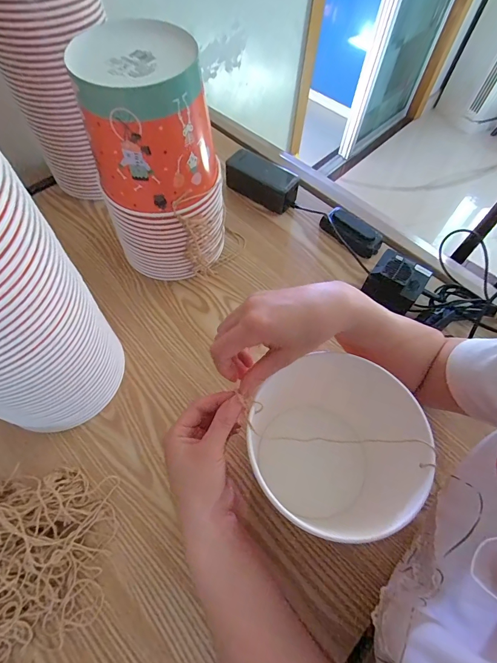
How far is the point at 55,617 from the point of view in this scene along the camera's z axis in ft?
1.05

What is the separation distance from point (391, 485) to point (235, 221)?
0.47m

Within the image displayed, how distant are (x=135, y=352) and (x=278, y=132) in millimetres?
1165

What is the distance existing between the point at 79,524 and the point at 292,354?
0.30 meters

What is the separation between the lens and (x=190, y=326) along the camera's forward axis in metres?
0.50

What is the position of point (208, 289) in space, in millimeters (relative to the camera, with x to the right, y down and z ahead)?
(-63, -66, 533)

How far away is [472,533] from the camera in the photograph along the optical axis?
11.82 inches

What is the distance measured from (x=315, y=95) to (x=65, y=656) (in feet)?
9.33

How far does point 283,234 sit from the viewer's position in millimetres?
595

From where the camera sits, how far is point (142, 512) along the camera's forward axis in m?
0.38

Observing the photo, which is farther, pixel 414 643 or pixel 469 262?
pixel 469 262

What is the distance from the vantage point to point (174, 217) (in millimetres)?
429

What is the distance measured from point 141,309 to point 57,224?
0.24m

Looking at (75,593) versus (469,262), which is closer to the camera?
(75,593)

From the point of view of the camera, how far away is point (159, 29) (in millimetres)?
367

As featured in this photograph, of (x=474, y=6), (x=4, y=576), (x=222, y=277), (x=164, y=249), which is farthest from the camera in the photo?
(x=474, y=6)

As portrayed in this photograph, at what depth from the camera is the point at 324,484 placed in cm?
40.2

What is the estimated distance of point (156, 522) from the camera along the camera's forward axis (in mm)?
376

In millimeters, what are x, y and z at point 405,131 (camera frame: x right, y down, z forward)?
(1055, -1343, 2332)

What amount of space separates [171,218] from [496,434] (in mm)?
416

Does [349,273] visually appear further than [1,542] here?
Yes

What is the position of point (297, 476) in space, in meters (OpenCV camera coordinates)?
(0.060, 0.177, 0.407)

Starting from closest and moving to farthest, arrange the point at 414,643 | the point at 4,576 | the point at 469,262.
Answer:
1. the point at 414,643
2. the point at 4,576
3. the point at 469,262
